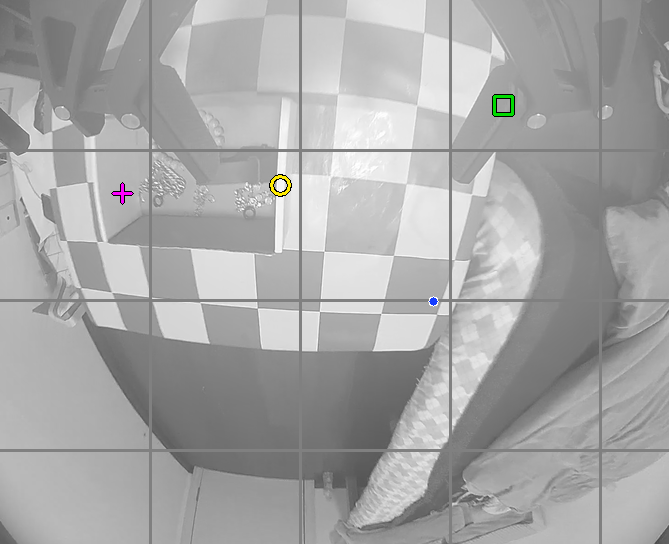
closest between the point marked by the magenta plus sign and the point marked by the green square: the point marked by the green square
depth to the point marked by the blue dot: 33 cm
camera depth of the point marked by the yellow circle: 19 cm
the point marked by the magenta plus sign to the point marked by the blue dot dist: 37 cm
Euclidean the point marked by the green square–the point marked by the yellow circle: 16 cm
